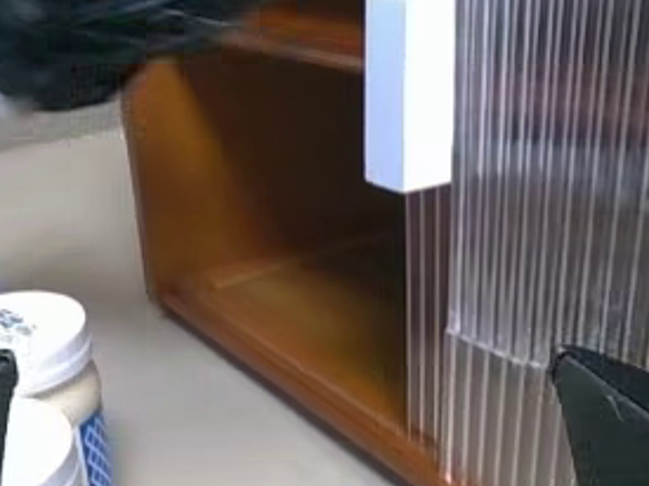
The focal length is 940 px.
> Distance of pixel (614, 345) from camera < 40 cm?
Yep
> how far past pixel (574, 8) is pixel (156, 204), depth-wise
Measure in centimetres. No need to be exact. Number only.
23
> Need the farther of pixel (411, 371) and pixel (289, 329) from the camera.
pixel (289, 329)
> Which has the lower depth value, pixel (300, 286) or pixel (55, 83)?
pixel (55, 83)
